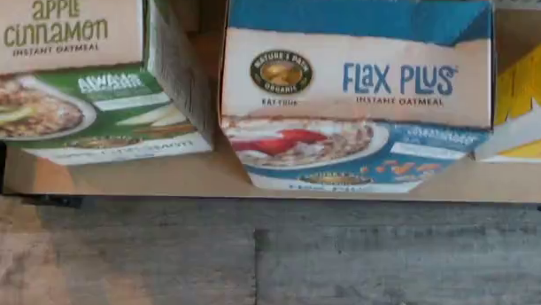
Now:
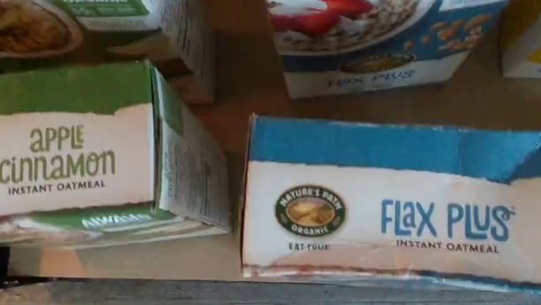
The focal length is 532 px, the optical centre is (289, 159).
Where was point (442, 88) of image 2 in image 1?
hidden
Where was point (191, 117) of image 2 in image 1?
[176, 18]
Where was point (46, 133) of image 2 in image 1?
[47, 4]
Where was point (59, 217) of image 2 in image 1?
[58, 76]
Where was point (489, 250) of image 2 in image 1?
[435, 102]
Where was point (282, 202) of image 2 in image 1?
[257, 64]
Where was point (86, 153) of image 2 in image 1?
[82, 21]
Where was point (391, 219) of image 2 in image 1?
[352, 79]
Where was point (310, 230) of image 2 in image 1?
[281, 89]
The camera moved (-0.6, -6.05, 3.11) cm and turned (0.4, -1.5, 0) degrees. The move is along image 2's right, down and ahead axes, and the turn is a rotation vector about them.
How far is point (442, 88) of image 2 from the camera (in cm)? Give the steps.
In image 1: hidden, so can't triangulate
Depth ≈ 43.1 cm
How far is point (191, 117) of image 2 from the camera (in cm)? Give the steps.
In image 1: (176, 18)
Lens distortion: small
With the camera's turn undone = (176, 18) rotated by (-0.4, 1.5, 0) degrees = (191, 23)
Parallax in y = 23 − 117 = -94 px
Pixels from centre = 23 − 159 = -136 px
Depth = (focal length × move down − pixels from centre × move ahead) / parallax = (532 × (-6.05) − (-136) × 3.11) / (-94) = (-3218.6 − (-422.96)) / (-94) = -2795.64 / (-94) = 29.7 cm
